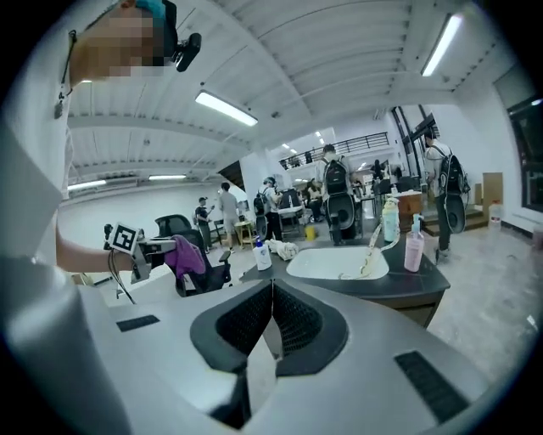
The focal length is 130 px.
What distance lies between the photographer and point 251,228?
317.2 centimetres

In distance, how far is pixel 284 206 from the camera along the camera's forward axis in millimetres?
3365

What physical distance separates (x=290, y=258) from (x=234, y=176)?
4.41 meters

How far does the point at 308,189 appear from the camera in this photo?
3662mm

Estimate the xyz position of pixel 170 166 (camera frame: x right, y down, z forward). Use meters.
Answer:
(-2.970, -1.470, 2.996)

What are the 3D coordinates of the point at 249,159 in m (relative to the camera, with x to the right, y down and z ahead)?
(-0.719, -1.747, 3.673)

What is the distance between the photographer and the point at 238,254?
2.96 meters

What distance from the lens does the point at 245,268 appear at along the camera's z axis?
2.22m

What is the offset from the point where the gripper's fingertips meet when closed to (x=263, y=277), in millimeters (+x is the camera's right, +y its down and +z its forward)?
(-35, 218, 436)

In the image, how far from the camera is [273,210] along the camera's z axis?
2.45 m

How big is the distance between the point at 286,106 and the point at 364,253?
283.4 cm

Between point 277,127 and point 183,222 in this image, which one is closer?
point 183,222

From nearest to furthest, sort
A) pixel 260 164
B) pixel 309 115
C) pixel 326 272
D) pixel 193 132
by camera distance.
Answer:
pixel 326 272, pixel 193 132, pixel 309 115, pixel 260 164

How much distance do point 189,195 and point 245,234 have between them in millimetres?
3059

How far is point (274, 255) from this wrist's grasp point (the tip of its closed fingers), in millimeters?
659

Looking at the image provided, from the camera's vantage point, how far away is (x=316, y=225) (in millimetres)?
3060

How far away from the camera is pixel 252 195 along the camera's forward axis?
3.89 meters

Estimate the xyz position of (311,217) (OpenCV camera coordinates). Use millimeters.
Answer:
(1027, 28, 3293)

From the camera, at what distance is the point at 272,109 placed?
2.12 metres

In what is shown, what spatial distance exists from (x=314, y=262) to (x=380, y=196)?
3.23 metres

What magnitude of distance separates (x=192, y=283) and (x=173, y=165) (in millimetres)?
3707

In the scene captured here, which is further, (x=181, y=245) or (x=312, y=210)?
(x=312, y=210)

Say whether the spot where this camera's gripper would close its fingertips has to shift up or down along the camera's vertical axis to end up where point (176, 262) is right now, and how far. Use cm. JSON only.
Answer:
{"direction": "down", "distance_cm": 8.0}

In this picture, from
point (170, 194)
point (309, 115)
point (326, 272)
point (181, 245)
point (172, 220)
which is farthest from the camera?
point (170, 194)

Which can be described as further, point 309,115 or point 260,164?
point 260,164

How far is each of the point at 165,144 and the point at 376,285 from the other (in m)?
3.83

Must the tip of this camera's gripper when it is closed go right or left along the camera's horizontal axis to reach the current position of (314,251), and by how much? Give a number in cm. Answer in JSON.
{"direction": "right", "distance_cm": 24.4}
